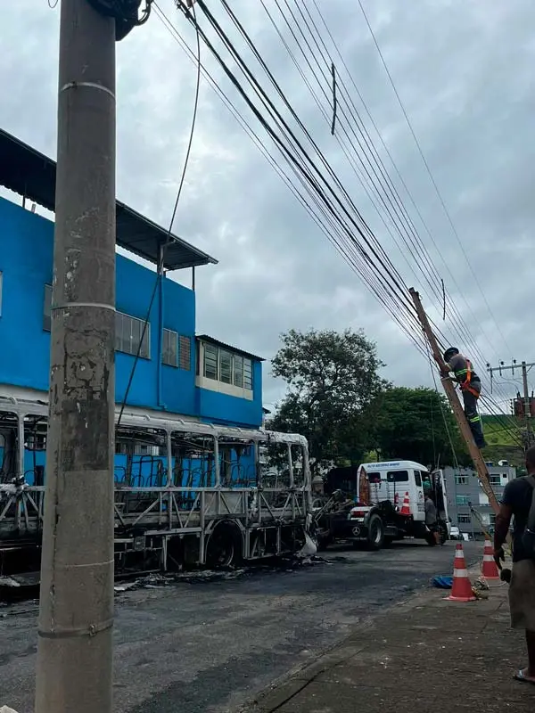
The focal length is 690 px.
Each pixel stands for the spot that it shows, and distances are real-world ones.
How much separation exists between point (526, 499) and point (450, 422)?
41.2 m

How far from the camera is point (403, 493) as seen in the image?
21.1m

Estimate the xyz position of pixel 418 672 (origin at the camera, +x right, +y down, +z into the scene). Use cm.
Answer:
(124, 259, 564)

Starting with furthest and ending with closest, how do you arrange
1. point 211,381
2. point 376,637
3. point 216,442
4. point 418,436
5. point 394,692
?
point 418,436, point 211,381, point 216,442, point 376,637, point 394,692

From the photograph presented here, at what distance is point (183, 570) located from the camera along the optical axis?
1282 cm

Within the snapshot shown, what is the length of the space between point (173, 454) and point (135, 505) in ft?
7.53

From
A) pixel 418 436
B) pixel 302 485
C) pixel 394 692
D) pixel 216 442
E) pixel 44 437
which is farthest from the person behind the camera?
pixel 418 436

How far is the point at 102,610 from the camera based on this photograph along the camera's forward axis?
287 centimetres

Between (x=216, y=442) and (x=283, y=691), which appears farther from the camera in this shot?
(x=216, y=442)

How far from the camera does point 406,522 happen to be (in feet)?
68.3

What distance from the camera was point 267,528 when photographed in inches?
583

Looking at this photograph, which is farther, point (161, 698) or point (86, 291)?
point (161, 698)

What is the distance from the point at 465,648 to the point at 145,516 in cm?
658

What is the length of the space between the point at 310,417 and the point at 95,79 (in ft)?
85.8

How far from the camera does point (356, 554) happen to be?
17.8 m

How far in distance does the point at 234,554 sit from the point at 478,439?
5.97m

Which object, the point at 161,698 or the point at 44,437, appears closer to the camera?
the point at 161,698

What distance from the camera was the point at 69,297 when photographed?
302cm

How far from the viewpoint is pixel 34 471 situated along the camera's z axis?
10469 mm

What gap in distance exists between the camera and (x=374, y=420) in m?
28.8

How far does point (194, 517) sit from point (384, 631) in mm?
6211

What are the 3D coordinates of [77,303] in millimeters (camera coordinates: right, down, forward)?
(-832, -232, 3012)

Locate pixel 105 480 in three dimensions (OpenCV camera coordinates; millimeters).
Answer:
(-694, 534, 2955)
